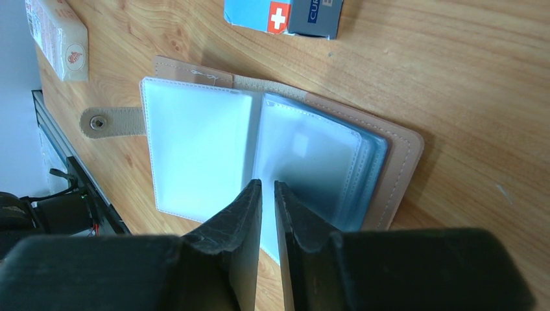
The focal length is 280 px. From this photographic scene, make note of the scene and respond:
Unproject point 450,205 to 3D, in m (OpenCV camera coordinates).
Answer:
(0.069, 0.020, 0.107)

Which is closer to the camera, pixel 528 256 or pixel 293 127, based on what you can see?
pixel 528 256

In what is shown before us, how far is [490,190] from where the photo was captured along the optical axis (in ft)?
0.320

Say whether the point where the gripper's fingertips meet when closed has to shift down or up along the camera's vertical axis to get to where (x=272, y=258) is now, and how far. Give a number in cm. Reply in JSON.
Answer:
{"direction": "down", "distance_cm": 5.2}

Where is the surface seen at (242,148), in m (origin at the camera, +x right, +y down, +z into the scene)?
(-0.016, -0.003, 0.153)

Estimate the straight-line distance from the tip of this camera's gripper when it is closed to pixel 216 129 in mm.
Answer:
40

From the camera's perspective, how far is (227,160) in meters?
0.159

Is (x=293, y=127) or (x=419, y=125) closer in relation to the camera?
(x=419, y=125)

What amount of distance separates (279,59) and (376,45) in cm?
5.1

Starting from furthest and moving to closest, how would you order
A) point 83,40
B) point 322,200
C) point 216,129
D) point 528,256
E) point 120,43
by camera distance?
point 83,40, point 120,43, point 216,129, point 322,200, point 528,256

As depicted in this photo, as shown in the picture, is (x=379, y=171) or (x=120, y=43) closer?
(x=379, y=171)

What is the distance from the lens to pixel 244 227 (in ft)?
0.274

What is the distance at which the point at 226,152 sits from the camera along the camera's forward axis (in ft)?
0.515

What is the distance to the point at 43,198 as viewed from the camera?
0.407m

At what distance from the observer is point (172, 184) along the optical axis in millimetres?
178

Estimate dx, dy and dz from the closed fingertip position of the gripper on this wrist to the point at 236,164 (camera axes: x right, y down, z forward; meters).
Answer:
(-0.014, -0.012, 0.009)

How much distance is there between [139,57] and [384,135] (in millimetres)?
220

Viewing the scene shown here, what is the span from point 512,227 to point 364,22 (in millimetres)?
93

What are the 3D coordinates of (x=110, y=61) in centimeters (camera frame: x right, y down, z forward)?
(-16.6, -9.5, 28.3)

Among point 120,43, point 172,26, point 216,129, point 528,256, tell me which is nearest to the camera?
point 528,256

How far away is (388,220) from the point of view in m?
0.121

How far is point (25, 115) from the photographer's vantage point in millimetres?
563

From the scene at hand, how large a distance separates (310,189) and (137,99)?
0.680 feet

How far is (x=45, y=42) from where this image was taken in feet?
1.065

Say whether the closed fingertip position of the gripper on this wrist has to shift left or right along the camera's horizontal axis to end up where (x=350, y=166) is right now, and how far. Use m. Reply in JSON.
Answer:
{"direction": "right", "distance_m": 0.039}

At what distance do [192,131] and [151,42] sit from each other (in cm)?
11.5

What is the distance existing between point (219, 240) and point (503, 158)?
3.80 inches
